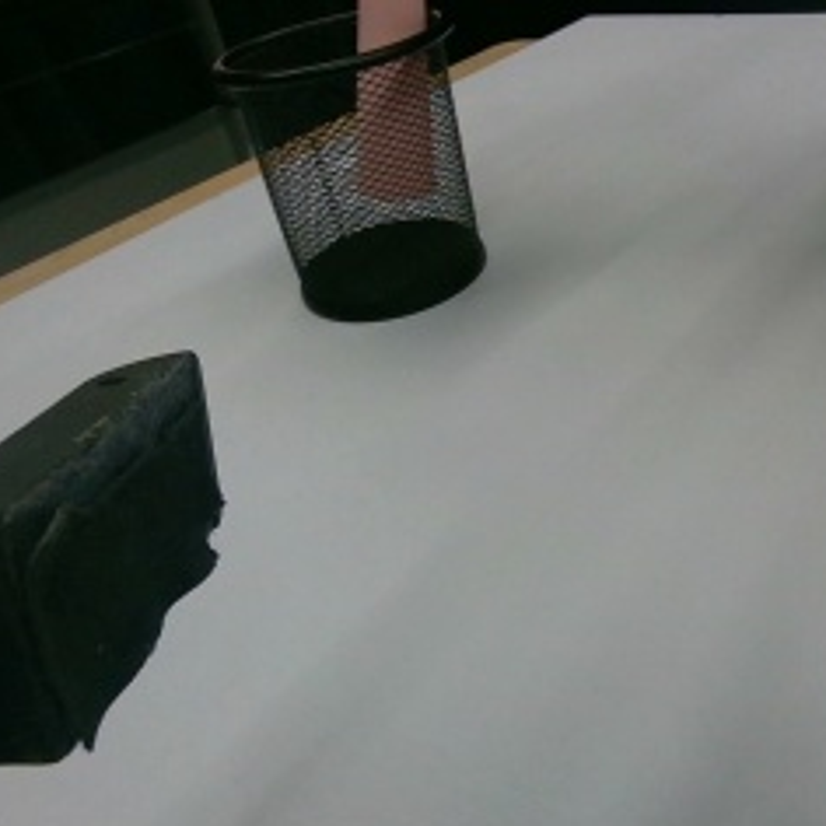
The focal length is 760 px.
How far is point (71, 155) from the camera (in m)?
1.619
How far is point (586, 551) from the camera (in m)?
0.199
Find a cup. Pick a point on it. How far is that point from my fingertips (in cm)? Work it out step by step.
Where the fingertips would meet: pixel (568, 433), depth ≈ 11.2 cm
Cup: pixel (344, 106), depth ≈ 26.2 cm
Forward = object depth - fingertip depth = 26.2 - 11.2 = 15.0 cm
Right of the fingertips ≈ -6.4 cm
Down from the fingertips ≈ -11.0 cm
Total distance = sqrt(forward^2 + right^2 + down^2) = sqrt(15.0^2 + (-6.4)^2 + (-11.0)^2) = 19.7 cm
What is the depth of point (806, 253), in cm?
30.2
